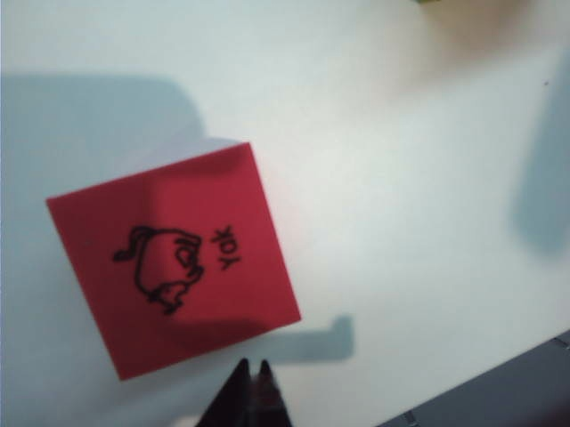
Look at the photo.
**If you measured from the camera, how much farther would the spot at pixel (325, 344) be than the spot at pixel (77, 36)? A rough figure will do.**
3 centimetres behind.

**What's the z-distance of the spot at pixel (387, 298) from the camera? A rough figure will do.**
17 centimetres or so.

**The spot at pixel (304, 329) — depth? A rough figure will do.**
16 centimetres from the camera.

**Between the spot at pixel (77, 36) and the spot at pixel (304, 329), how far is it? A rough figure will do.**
That's roughly 13 centimetres.

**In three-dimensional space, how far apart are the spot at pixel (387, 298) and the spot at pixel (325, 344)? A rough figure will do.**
It comes to 3 centimetres.

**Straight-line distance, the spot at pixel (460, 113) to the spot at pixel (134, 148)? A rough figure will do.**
I get 12 centimetres.

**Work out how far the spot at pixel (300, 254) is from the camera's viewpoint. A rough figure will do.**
It's about 16 centimetres away.

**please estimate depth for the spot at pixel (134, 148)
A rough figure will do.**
About 14 centimetres.

